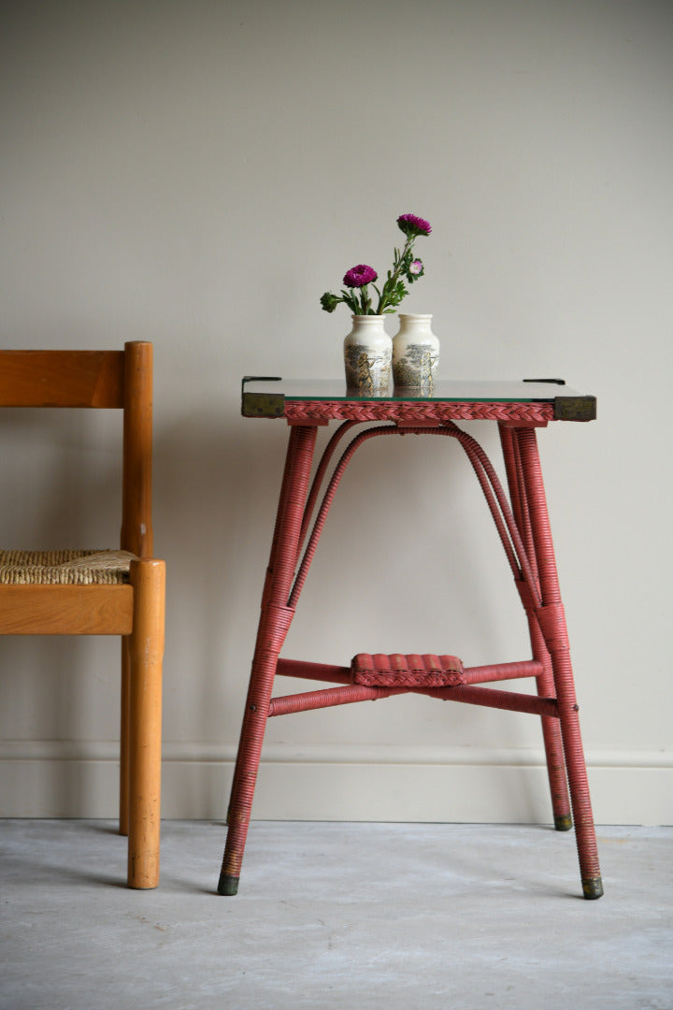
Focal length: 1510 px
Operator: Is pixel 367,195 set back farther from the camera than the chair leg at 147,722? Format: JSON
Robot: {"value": true}
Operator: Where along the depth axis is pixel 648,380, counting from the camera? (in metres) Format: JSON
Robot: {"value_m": 2.274}
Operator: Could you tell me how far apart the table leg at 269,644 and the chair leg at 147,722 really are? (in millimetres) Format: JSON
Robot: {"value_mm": 187}
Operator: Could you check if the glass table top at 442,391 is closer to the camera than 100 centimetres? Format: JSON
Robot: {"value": false}
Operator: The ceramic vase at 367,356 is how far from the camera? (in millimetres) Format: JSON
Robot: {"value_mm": 1989}
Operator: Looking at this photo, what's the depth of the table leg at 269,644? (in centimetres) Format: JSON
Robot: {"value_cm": 196.7}
